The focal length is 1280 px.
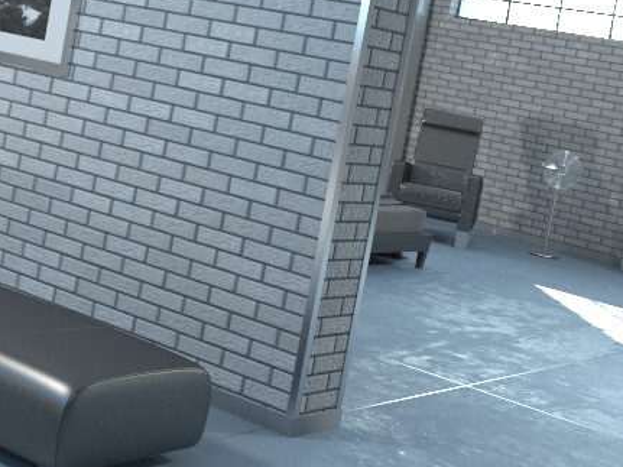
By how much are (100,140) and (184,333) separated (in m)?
0.90

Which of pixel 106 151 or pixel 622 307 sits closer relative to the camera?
pixel 106 151

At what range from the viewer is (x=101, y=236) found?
5305 millimetres

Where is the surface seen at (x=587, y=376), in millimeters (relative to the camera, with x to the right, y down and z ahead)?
(1428, 735, 6708)

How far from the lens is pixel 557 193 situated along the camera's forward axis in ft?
37.0

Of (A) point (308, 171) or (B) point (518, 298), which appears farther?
(B) point (518, 298)

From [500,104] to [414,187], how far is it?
2010 mm

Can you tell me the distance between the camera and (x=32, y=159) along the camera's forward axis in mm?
5549

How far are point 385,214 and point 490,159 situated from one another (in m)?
3.83

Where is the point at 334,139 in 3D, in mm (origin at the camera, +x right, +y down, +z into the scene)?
(84, -340, 4624)

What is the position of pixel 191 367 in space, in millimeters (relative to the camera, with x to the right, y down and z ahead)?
(-384, 427, 4160)

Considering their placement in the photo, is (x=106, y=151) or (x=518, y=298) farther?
(x=518, y=298)

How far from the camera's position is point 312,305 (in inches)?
184

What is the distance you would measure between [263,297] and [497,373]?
197 cm

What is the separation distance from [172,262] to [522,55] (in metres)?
7.79

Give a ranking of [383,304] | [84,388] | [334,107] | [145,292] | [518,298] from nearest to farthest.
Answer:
[84,388] < [334,107] < [145,292] < [383,304] < [518,298]

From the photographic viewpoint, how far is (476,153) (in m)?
11.4

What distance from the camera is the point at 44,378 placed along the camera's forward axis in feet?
12.5

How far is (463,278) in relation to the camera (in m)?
9.24

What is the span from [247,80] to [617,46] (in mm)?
7524

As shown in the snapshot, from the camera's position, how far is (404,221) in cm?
903

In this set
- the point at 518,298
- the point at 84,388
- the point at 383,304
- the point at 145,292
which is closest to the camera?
the point at 84,388

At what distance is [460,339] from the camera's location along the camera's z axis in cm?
707
